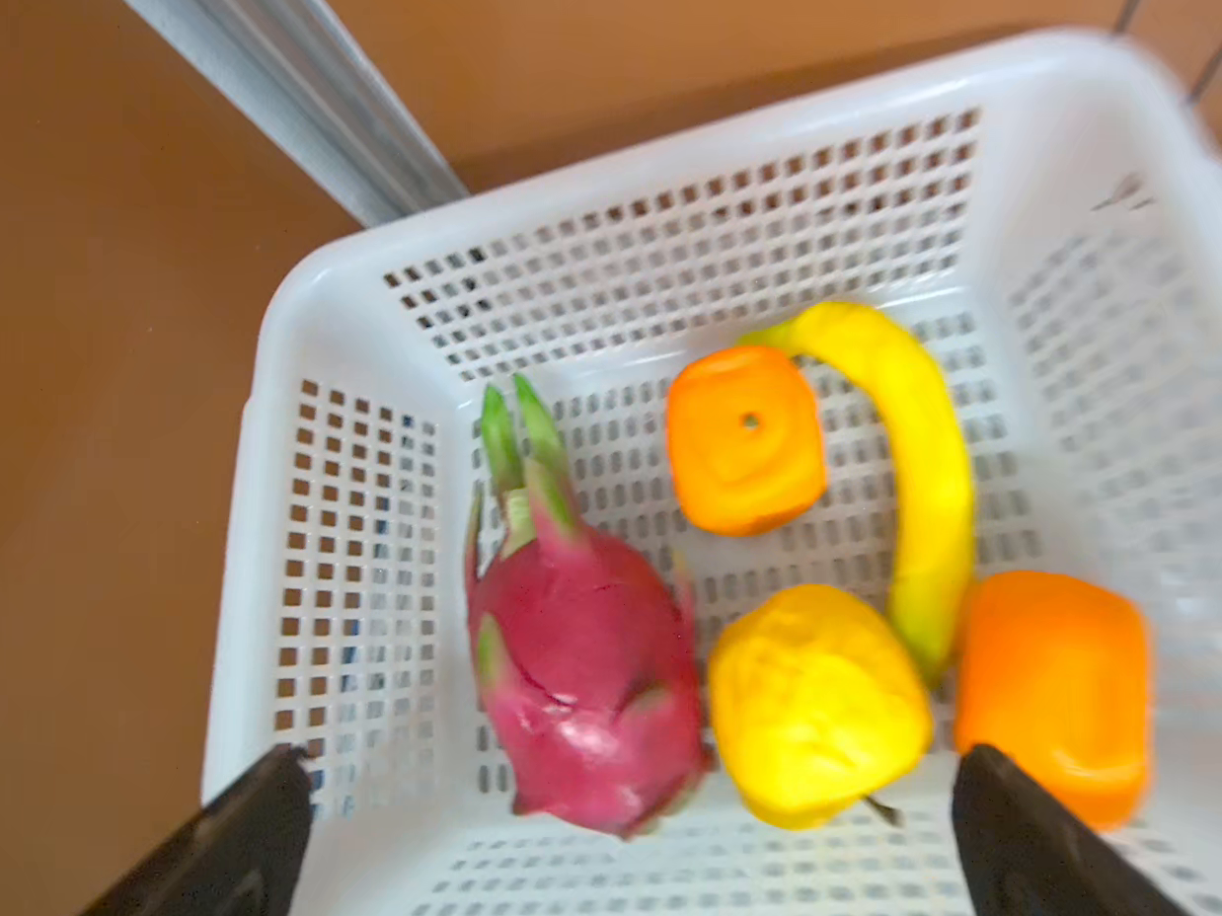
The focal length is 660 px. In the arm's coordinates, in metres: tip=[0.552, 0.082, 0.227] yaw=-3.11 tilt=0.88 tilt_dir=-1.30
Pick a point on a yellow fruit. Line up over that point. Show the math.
Yellow fruit: at (816, 692)
Going straight down, the gripper lands at: (737, 736)
Offset right in the picture ≈ 0.026 m
Offset up in the picture ≈ 0.012 m
Picture right, in the arm's axes = (cos(yaw), sin(yaw)) = (cos(-3.11), sin(-3.11)) = (-1.000, -0.032)
Picture up, in the arm's axes = (-sin(yaw), cos(yaw)) = (0.032, -1.000)
Move = offset right × picture right + offset up × picture up = 0.026 × (-1.000, -0.032) + 0.012 × (0.032, -1.000) = (-0.026, -0.013) m
Goal = tip + move = (0.552, 0.082) + (-0.026, -0.013) = (0.526, 0.069) m
Length of the move = √((-0.026)² + (-0.013)²) = 0.029 m
Lined up before moving (within 0.02 m)? 0.029 ≥ 0.02, so no
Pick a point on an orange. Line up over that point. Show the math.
Orange: at (1053, 650)
Going straight down, the gripper lands at: (737, 736)
Offset right in the picture ≈ 0.097 m
Offset up in the picture ≈ 0.023 m
Picture right, in the arm's axes = (cos(yaw), sin(yaw)) = (cos(-3.11), sin(-3.11)) = (-1.000, -0.032)
Picture up, in the arm's axes = (-sin(yaw), cos(yaw)) = (0.032, -1.000)
Move = offset right × picture right + offset up × picture up = 0.097 × (-1.000, -0.032) + 0.023 × (0.032, -1.000) = (-0.096, -0.026) m
Goal = tip + move = (0.552, 0.082) + (-0.096, -0.026) = (0.456, 0.056) m
Length of the move = √((-0.096)² + (-0.026)²) = 0.099 m
Lined up before moving (within 0.02 m)? 0.099 ≥ 0.02, so no
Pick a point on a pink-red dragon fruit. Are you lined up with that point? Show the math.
Pink-red dragon fruit: at (579, 626)
Going straight down, the gripper lands at: (737, 736)
Offset right in the picture ≈ -0.049 m
Offset up in the picture ≈ 0.033 m
Picture right, in the arm's axes = (cos(yaw), sin(yaw)) = (cos(-3.11), sin(-3.11)) = (-1.000, -0.032)
Picture up, in the arm's axes = (-sin(yaw), cos(yaw)) = (0.032, -1.000)
Move = offset right × picture right + offset up × picture up = -0.049 × (-1.000, -0.032) + 0.033 × (0.032, -1.000) = (0.050, -0.031) m
Goal = tip + move = (0.552, 0.082) + (0.050, -0.031) = (0.602, 0.051) m
Length of the move = √(0.050² + (-0.031)²) = 0.059 m
Lined up (within 0.02 m)? 0.059 ≥ 0.02, so no
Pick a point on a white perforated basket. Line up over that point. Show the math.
White perforated basket: at (1007, 193)
Going straight down, the gripper lands at: (737, 736)
Offset right in the picture ≈ 0.117 m
Offset up in the picture ≈ 0.183 m
Picture right, in the arm's axes = (cos(yaw), sin(yaw)) = (cos(-3.11), sin(-3.11)) = (-1.000, -0.032)
Picture up, in the arm's axes = (-sin(yaw), cos(yaw)) = (0.032, -1.000)
Move = offset right × picture right + offset up × picture up = 0.117 × (-1.000, -0.032) + 0.183 × (0.032, -1.000) = (-0.111, -0.187) m
Goal = tip + move = (0.552, 0.082) + (-0.111, -0.187) = (0.441, -0.105) m
Length of the move = √((-0.111)² + (-0.187)²) = 0.217 m
Lined up before moving (within 0.02 m)? 0.217 ≥ 0.02, so no
